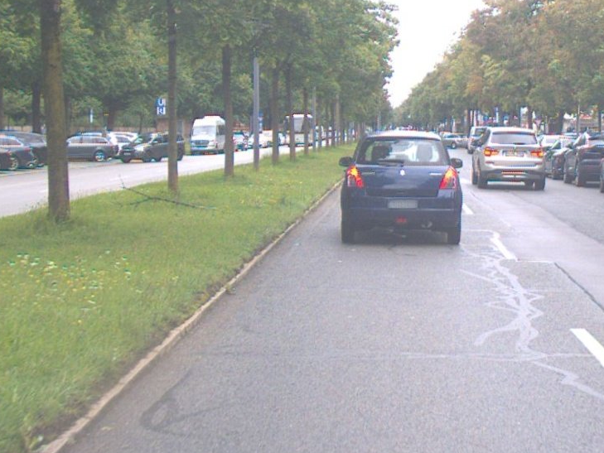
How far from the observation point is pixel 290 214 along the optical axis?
2153 cm

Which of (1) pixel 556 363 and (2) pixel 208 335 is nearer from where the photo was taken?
(1) pixel 556 363

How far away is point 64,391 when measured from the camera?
7.03m

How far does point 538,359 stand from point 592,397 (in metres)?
1.23

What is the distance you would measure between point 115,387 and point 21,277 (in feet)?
14.5

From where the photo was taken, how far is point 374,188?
17473 millimetres

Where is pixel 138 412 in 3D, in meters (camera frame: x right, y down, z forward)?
(-0.88, 0.96, 7.50)

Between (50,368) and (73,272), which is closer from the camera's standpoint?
(50,368)

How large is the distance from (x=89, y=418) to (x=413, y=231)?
10809 millimetres

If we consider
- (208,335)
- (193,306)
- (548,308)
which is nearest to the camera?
(208,335)

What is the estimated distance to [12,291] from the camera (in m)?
10.9

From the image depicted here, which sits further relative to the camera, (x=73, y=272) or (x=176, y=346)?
(x=73, y=272)

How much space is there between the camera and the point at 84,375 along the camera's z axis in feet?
24.4

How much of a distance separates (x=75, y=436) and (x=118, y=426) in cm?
57

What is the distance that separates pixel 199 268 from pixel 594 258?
18.4 feet

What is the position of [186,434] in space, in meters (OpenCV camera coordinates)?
(-0.58, 1.01, 7.02)

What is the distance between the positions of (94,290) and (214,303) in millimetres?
1087

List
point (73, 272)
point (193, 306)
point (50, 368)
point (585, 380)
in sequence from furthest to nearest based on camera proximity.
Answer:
point (73, 272), point (193, 306), point (585, 380), point (50, 368)

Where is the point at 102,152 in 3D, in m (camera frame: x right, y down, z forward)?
(-11.46, -4.07, 78.45)

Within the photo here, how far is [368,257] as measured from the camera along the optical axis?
16.5 metres

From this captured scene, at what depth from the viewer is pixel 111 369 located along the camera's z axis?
7801mm

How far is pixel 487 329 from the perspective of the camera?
10.4 m

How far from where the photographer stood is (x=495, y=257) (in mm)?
16441
